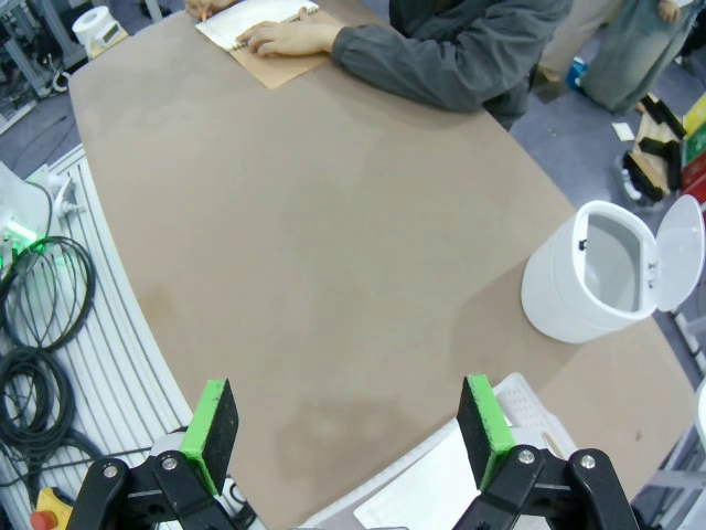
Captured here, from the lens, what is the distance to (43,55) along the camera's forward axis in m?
1.552

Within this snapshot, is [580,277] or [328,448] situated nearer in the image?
[580,277]

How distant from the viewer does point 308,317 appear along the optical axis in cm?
47.7

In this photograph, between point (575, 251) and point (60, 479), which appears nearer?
point (575, 251)

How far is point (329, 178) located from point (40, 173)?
27.39 inches

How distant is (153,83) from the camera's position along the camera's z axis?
23.68 inches

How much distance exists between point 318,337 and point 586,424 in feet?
1.210

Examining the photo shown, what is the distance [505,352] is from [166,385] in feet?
1.665

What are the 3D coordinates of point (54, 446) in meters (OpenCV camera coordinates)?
(-0.522, 0.297, 0.513)

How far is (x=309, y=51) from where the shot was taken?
594mm

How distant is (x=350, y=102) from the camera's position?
0.588 meters

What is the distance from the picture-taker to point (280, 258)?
1.642 ft

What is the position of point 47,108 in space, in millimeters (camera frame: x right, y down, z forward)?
(-1802, -987, 1717)

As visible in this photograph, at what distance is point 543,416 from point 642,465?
9.65 inches

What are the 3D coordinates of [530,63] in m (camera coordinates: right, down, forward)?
(0.276, -0.332, 0.523)

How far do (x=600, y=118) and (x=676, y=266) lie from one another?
6.527ft

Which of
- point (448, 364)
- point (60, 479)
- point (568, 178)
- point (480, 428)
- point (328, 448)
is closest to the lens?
point (480, 428)

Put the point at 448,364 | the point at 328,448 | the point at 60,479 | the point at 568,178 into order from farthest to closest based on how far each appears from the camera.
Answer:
the point at 568,178
the point at 60,479
the point at 448,364
the point at 328,448

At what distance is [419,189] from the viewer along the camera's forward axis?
540 millimetres

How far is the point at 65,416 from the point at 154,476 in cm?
65.2

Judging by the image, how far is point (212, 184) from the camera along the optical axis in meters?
0.533

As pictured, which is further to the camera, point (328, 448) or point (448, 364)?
point (448, 364)

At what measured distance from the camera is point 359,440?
43.2cm
